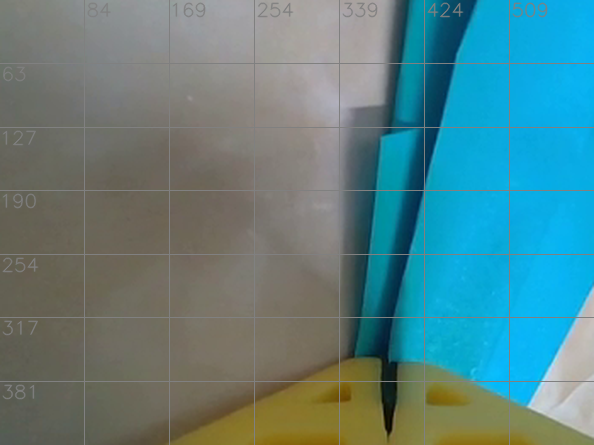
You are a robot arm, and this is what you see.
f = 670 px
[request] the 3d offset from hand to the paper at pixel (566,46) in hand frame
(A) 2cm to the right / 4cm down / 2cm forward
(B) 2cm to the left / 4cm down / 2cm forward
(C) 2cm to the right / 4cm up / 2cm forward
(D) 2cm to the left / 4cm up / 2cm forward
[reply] C
